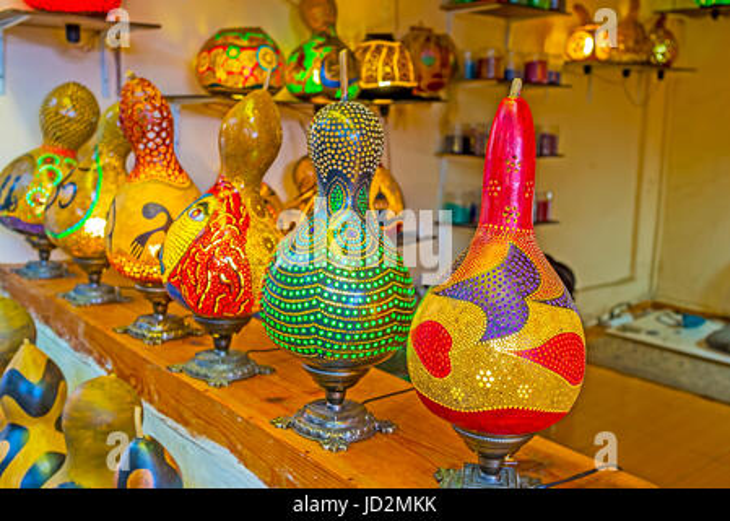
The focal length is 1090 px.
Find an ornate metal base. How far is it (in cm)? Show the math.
Location: (335, 412)
Edges: (273, 419), (394, 424)
Size in the image = √((394 - 273)² + (424 - 419)²) = 121 px
Actual size ≈ 11.9 cm
Distance from the camera = focal length · actual size / size in the image = 1090 · 11.9 / 121 = 107.2 cm
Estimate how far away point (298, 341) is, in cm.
102.6
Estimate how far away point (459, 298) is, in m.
0.92
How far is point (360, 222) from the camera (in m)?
1.04
